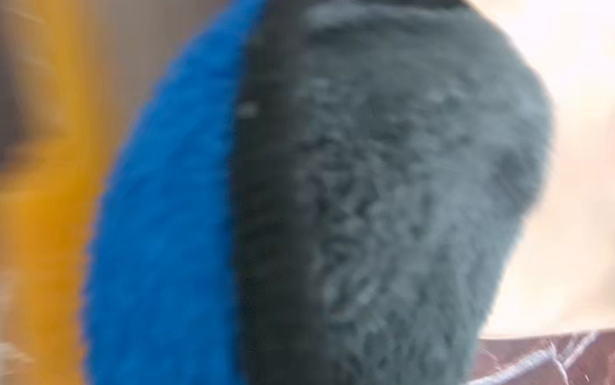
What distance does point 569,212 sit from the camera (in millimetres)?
221

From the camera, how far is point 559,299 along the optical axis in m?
0.227

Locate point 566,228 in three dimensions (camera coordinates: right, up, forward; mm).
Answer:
(128, -15, 222)

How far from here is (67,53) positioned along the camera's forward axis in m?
0.151

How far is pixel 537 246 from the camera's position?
0.717 feet

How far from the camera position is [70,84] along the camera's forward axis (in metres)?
0.153

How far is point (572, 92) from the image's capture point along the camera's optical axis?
0.210 m

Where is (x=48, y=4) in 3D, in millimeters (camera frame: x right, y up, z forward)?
(-90, 61, 146)

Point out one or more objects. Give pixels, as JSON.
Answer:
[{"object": "blue cloth", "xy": [182, 218]}]

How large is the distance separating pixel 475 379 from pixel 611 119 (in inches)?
5.38

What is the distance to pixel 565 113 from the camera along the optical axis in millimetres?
210

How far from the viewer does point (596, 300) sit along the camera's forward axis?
0.234 m
